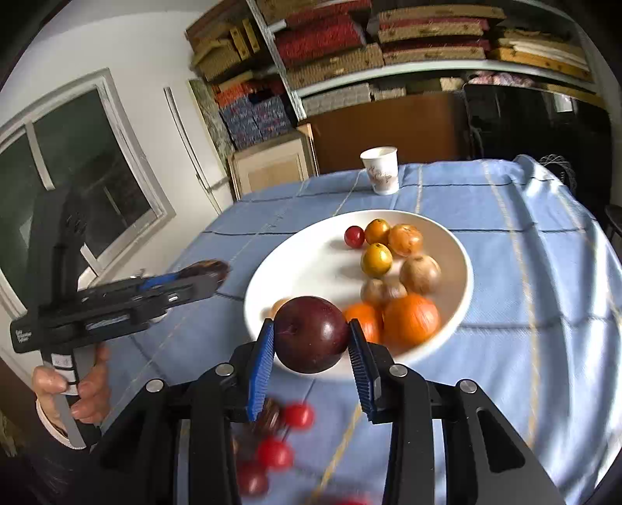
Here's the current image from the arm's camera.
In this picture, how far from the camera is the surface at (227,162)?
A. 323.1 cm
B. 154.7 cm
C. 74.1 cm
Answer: B
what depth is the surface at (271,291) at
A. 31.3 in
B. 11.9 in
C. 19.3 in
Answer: B
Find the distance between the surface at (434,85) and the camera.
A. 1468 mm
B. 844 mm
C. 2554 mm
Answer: B
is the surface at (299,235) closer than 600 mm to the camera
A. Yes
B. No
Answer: A
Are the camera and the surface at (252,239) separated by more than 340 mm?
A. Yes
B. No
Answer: A
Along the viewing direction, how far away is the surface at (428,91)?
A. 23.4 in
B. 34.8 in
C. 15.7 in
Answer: B
